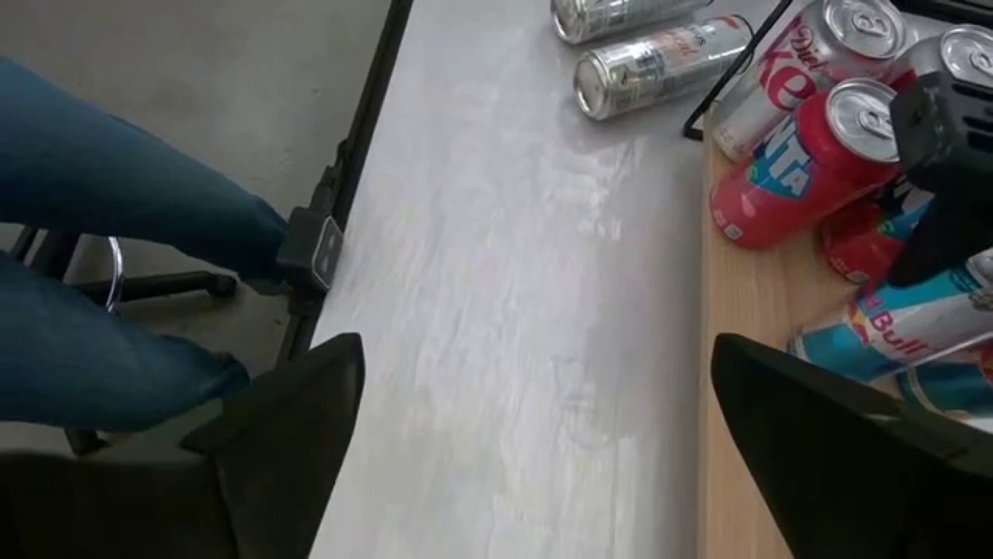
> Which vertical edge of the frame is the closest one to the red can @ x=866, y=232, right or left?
Right
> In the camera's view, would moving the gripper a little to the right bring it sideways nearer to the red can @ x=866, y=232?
Yes
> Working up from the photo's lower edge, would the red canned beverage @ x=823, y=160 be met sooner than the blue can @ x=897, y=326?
No
